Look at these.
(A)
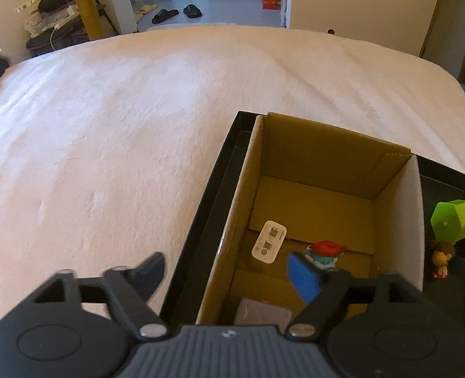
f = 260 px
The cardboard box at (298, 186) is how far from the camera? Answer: 28.1 centimetres
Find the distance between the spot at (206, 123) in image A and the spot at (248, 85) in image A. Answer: 11.6 centimetres
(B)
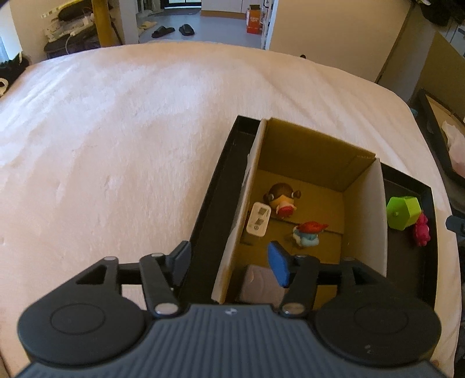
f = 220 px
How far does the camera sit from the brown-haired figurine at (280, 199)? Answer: 25.4 centimetres
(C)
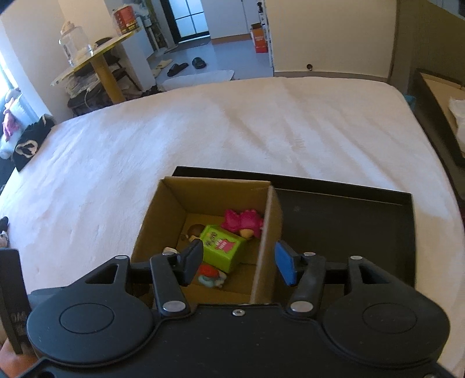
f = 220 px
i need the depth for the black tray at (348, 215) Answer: 30.5 centimetres
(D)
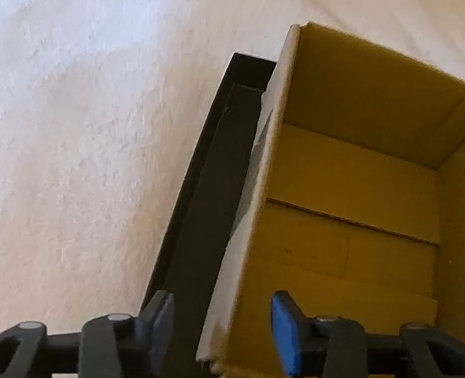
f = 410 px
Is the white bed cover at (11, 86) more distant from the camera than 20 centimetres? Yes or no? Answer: yes
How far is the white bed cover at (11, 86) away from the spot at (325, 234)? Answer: 29.8 centimetres
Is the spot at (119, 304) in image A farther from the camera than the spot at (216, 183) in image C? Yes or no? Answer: no
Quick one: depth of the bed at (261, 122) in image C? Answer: 47.9 centimetres
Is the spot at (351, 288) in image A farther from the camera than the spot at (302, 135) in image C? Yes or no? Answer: no
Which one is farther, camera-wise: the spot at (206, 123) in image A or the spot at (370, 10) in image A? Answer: the spot at (370, 10) in image A
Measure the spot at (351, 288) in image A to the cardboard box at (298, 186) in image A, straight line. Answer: 20.4 centimetres
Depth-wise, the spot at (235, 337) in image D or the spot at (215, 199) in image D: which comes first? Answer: the spot at (235, 337) in image D
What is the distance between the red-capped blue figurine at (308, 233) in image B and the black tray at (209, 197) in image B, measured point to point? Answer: 12.8 centimetres
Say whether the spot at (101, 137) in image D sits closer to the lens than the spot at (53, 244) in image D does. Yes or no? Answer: no
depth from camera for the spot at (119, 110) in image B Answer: 37.0 centimetres
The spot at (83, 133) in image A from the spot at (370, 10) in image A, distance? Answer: 161.4 centimetres
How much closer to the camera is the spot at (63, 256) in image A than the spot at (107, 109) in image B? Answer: 11.3 centimetres
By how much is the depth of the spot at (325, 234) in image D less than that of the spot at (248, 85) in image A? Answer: 14.2 centimetres
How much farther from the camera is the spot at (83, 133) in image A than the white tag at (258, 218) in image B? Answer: 14.9 centimetres
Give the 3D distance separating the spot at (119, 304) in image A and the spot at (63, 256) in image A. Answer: 26.0 centimetres
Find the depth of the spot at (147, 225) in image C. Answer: 25.9 centimetres
